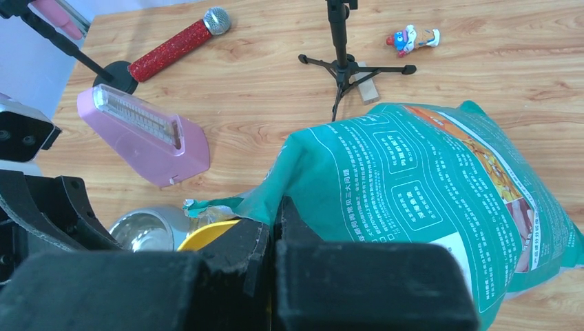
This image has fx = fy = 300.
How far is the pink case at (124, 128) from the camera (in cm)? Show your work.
Physical span ≈ 20.8 cm
Edges: (77, 105), (207, 170)
Span in the image = √((207 − 77)² + (170 − 105)²) = 145 px
Distance = focal length × physical span ÷ span in the image = 300 × 20.8 ÷ 145 = 43.0 cm
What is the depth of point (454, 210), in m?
0.151
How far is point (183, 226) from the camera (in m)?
0.445
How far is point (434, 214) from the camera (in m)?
0.148
